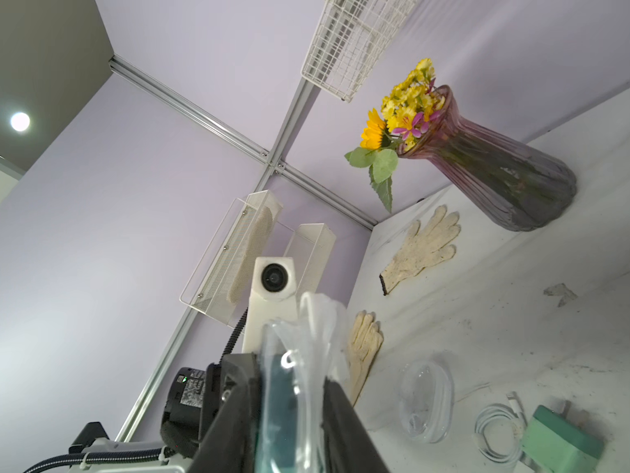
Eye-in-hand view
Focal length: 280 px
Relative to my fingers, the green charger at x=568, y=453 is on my right.
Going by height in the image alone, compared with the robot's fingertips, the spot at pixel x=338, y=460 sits lower.
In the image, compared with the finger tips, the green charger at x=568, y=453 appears lower.
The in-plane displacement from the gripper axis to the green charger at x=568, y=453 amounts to 10 inches to the right and 7 inches down.
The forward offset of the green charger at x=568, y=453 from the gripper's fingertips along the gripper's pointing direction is 3 inches.
